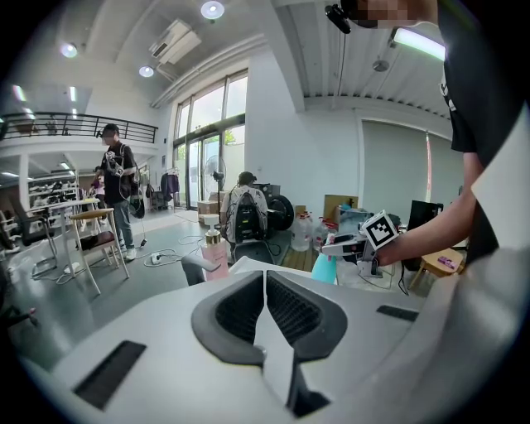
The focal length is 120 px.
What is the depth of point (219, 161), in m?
3.458
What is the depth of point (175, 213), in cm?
396.2
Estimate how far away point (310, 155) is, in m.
2.317
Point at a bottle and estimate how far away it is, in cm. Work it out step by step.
Location: (214, 251)
Edge pixels: (201, 249), (226, 245)
Span in the image = √((226 − 201)² + (249 − 245)²) = 25 px
Real span ≈ 6.6 cm
Depth = focal length × real span / span in the image = 120 × 6.6 / 25 = 31.7 cm
